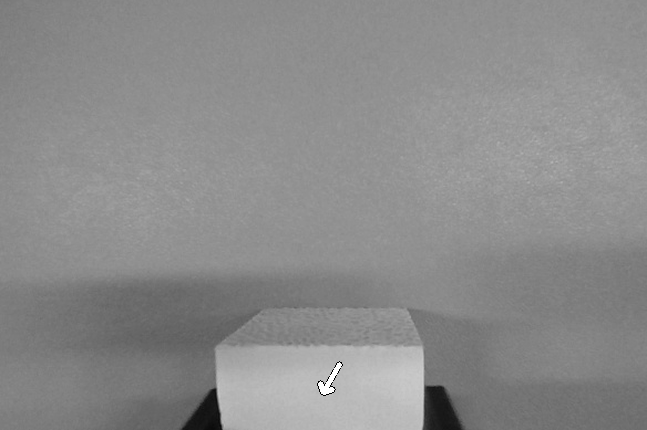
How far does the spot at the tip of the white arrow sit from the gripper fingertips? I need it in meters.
0.048 meters
